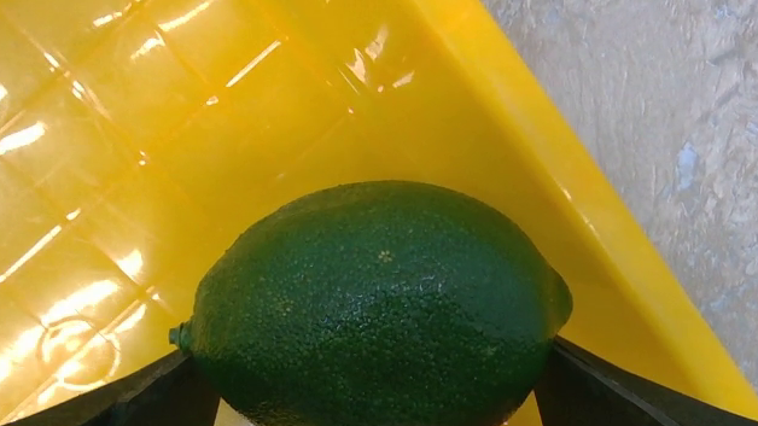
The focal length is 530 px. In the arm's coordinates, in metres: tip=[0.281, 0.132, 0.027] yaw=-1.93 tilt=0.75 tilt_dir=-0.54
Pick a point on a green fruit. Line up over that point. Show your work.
Green fruit: pixel (385, 299)
Where the gripper would land: (375, 360)
Offset right in the picture ≈ -0.005 m
Offset up in the picture ≈ 0.024 m
Picture right, in the arm's axes = (cos(yaw), sin(yaw)) = (cos(-1.93), sin(-1.93)) = (-0.352, -0.936)
Picture up, in the arm's axes = (-sin(yaw), cos(yaw)) = (0.936, -0.352)
Move = offset right * picture right + offset up * picture up = -0.005 * (-0.352, -0.936) + 0.024 * (0.936, -0.352) = (0.024, -0.004) m
Goal = tip + move = (0.281, 0.132) + (0.024, -0.004) = (0.305, 0.128) m
Length of the move = sqrt(0.024^2 + (-0.004)^2) = 0.024 m
Lined up before moving (within 0.02 m)? 0.024 >= 0.02, so no
